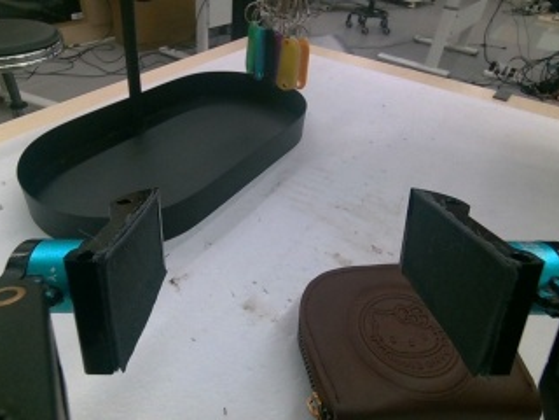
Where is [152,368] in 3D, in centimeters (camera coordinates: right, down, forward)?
(-6.6, 8.2, 19.0)

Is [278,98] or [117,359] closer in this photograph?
[117,359]

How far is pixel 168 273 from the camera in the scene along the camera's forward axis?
24.0cm

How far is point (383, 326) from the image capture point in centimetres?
19.7

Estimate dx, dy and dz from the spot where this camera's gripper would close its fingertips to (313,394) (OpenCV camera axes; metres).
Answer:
(0.014, 0.080, 0.065)

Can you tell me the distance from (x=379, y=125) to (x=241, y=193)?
0.697 feet

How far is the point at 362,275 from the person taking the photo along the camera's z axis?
0.222m

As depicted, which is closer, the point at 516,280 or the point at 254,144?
the point at 516,280

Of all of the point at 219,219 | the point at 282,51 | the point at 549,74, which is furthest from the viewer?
the point at 549,74

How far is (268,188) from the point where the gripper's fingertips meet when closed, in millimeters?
214

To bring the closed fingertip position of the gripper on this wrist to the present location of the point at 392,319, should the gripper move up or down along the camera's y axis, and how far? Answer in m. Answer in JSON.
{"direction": "down", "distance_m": 0.050}

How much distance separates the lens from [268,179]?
0.334 meters

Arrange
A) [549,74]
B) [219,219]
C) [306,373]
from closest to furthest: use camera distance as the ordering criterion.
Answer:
[306,373]
[219,219]
[549,74]

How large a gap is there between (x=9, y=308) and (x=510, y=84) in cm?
305.1

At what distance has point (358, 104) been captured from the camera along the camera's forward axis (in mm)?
487

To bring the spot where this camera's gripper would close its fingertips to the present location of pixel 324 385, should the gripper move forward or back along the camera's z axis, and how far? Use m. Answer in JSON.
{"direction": "forward", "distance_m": 0.058}

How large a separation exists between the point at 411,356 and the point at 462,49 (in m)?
3.408

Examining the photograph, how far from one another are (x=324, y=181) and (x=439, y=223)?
0.818 ft

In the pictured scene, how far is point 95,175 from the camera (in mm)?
309

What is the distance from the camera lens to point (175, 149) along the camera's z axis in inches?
14.01

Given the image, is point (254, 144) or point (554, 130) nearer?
point (254, 144)

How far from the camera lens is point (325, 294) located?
0.209 meters

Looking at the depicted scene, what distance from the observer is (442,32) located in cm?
249.8

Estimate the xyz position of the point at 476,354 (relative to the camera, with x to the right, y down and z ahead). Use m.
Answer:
(0.040, 0.030, 0.081)

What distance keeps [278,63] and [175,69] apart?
0.237 m

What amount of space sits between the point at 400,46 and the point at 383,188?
10.008ft

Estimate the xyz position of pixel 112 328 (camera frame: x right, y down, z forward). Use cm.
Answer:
(-3.3, 2.3, 7.2)
